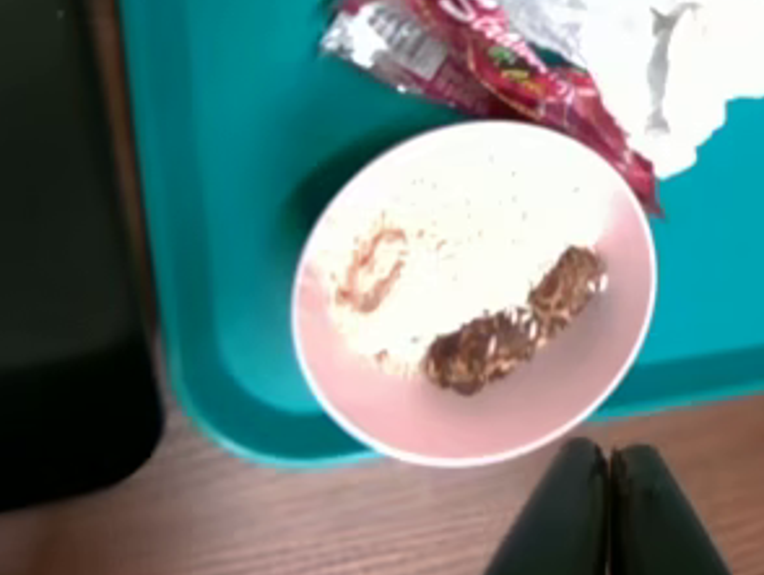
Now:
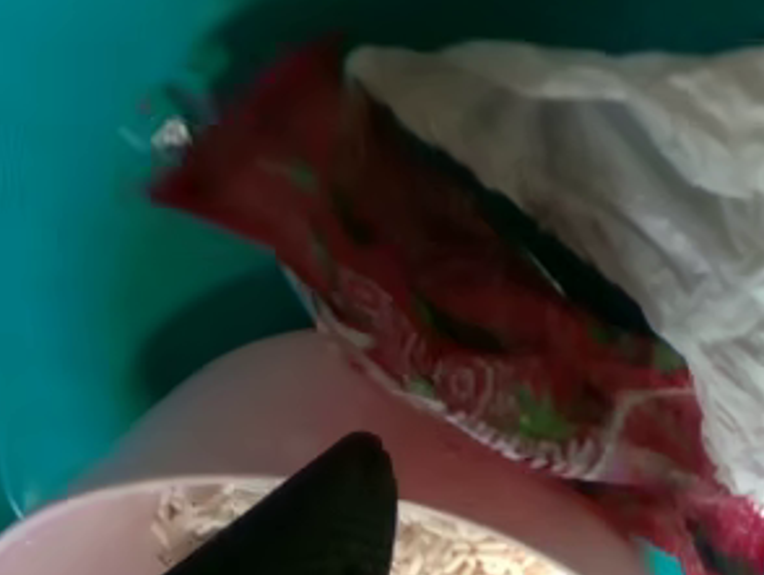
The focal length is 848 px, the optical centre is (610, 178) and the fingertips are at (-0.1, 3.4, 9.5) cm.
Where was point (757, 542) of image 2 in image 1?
[647, 179]
